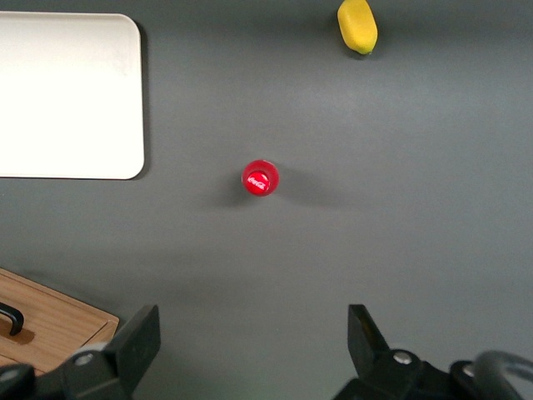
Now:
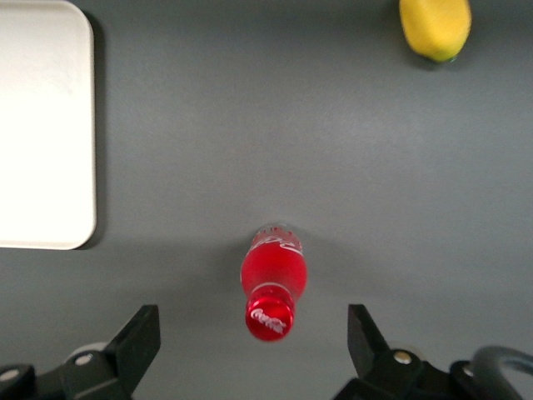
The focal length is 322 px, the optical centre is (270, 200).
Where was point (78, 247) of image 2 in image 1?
[132, 178]
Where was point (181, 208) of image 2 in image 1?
[200, 151]
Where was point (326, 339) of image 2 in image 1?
[295, 234]
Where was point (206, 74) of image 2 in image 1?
[215, 62]
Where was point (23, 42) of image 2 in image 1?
[93, 41]
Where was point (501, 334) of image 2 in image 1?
[404, 228]
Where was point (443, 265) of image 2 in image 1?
[368, 185]
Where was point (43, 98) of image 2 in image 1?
[107, 79]
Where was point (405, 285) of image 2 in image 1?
[345, 198]
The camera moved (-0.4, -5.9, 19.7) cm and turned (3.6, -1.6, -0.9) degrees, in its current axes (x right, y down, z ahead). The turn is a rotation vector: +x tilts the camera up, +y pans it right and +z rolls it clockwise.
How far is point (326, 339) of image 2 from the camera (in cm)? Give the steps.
In image 1: (295, 234)
Lens distortion: small
Corrected for the turn = (295, 234) rotated by (-3.6, 1.6, 0.9) degrees = (304, 255)
Parallax in y = 255 − 339 = -84 px
Pixels from centre = 255 − 200 = 55 px
Depth = (focal length × move down − pixels from centre × move ahead) / parallax = (322 × (-5.9) − 55 × 19.7) / (-84) = (-1899.8 − 1083.5) / (-84) = -2983.3 / (-84) = 35.5 cm
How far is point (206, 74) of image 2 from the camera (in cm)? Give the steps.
In image 1: (215, 62)
Lens distortion: small
Corrected for the turn = (215, 62) rotated by (-3.6, 1.6, 0.9) degrees = (227, 85)
Parallax in x = 227 − 206 = 21 px
Pixels from centre = 227 − 270 = -43 px
Depth = (focal length × move right − pixels from centre × move ahead) / parallax = (322 × (-0.4) − (-43) × 19.7) / 21 = (-128.8 − (-847.1)) / 21 = 718.3 / 21 = 34.2 cm
